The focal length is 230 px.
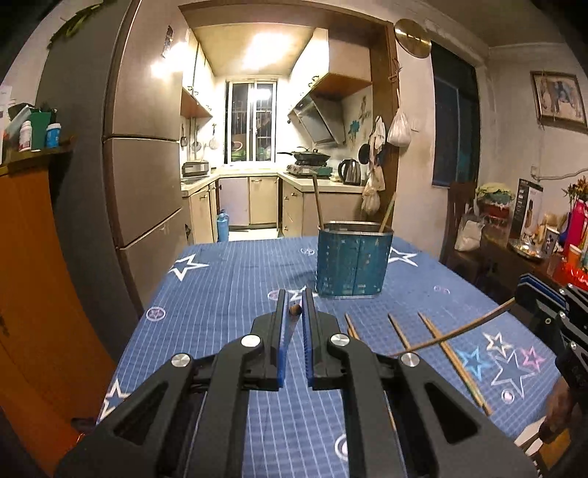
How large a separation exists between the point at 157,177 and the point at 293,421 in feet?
3.012

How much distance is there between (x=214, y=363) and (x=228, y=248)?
0.638m

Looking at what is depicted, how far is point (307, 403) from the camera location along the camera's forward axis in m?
0.227

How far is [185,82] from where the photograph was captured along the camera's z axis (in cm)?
138.2

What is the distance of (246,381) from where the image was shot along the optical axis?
0.066 meters

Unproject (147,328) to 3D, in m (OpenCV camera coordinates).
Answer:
(-0.268, 0.154, 0.323)

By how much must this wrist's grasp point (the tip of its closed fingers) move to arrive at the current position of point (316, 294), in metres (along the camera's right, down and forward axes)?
(0.043, 0.071, 0.327)

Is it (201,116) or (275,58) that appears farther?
(201,116)

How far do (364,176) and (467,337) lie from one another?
63.88 inches

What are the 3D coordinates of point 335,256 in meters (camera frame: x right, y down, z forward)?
(0.074, 0.025, 0.418)

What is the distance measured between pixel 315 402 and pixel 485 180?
244.3 cm

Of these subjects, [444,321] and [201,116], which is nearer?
[444,321]

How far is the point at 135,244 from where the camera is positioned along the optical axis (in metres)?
0.620

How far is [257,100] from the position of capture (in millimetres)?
2939

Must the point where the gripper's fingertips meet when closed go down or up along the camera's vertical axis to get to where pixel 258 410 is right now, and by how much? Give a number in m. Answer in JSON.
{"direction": "down", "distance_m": 0.166}

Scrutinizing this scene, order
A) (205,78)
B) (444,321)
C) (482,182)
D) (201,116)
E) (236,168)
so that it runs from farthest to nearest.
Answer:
(236,168), (201,116), (205,78), (482,182), (444,321)

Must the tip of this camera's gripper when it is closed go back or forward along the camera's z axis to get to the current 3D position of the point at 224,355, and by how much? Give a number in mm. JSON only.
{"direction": "back", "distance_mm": 61}

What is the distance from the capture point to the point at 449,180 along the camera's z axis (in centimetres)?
154.4

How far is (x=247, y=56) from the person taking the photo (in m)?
2.018

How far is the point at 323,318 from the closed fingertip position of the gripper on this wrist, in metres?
0.039

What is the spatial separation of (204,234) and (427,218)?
1859 millimetres

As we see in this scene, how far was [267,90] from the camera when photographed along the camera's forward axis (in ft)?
9.531

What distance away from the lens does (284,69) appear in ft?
8.165

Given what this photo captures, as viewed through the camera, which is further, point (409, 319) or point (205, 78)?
point (205, 78)

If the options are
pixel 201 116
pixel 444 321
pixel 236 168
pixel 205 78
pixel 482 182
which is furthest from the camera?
pixel 236 168

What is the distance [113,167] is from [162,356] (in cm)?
55.3

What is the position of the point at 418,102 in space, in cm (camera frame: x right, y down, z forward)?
(86.3, -99.2, 118.4)
